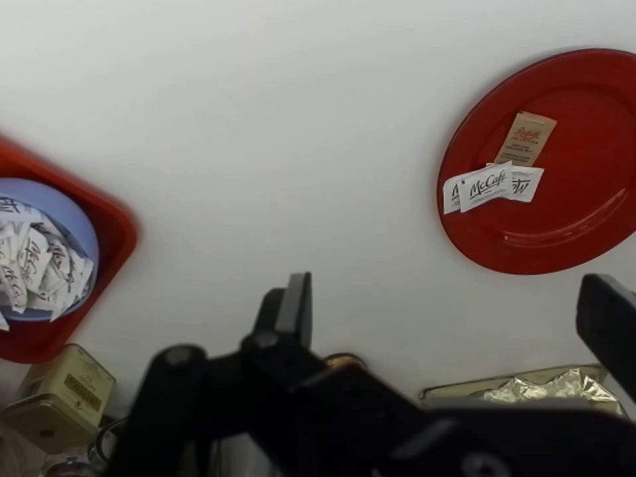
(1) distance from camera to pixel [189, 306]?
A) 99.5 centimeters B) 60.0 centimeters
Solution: B
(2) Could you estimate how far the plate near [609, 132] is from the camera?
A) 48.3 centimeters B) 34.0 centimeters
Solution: A
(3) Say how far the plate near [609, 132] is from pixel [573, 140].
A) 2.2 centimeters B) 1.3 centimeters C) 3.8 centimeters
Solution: C
